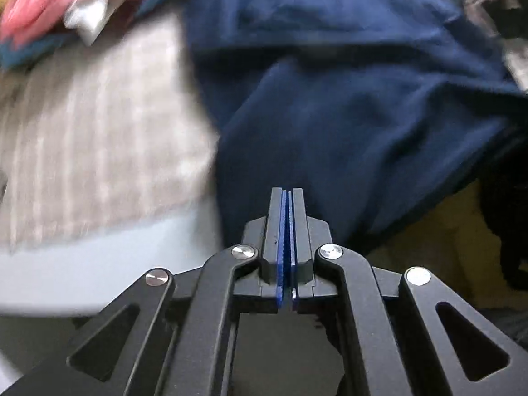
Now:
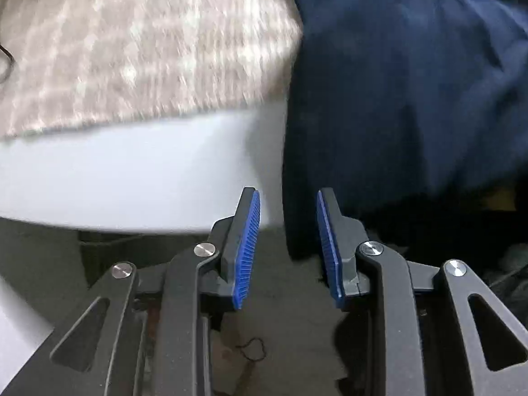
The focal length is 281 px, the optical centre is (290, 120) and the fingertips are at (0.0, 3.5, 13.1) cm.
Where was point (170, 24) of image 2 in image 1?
[125, 149]
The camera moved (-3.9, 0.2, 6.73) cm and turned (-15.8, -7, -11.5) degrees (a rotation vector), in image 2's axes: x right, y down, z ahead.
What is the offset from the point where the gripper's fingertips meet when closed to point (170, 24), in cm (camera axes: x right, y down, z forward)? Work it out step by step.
Same point in image 1: (125, 149)
Lens distortion: too large to triangulate
Estimated depth: about 18.7 cm
Right of the camera: about -9.0 cm
Down from the camera: about -7.2 cm
From the fingertips = (right, down, depth) - fingertips = (-9.0, -7.2, 18.7) - (0.0, 3.5, 13.1) = (-9.0, -10.7, 5.6) cm
Between the fingers? no
